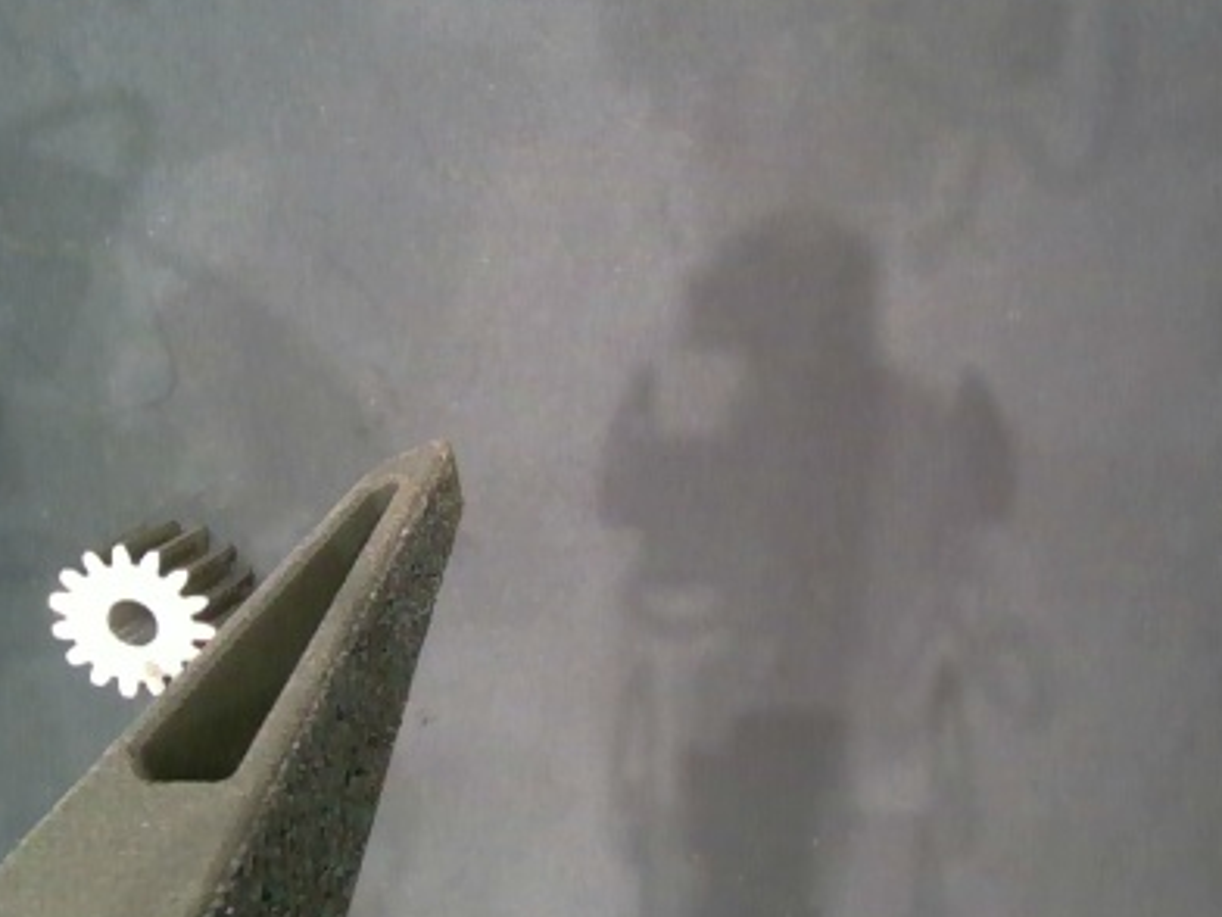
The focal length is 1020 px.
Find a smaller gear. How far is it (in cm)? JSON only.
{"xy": [154, 591], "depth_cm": 31.2}
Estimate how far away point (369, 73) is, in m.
0.30
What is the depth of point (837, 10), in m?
0.29
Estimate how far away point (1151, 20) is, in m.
0.29
